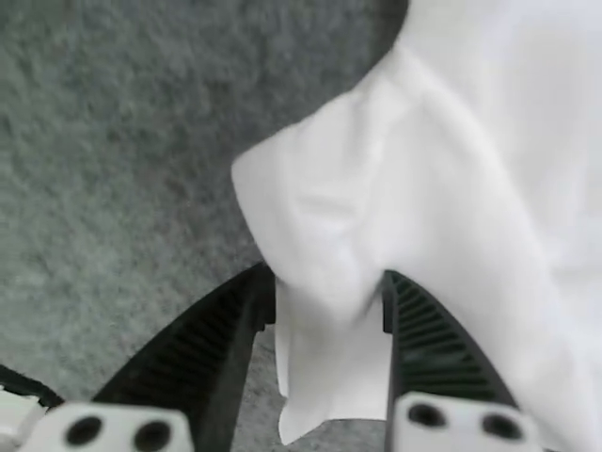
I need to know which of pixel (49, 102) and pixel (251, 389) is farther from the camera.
pixel (251, 389)
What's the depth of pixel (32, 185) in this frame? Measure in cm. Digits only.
11
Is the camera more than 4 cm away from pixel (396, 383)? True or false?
true
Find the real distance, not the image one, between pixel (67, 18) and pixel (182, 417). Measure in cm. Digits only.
8
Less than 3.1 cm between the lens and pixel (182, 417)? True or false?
false
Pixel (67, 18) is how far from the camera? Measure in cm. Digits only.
9
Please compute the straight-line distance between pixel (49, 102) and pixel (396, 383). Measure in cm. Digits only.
10
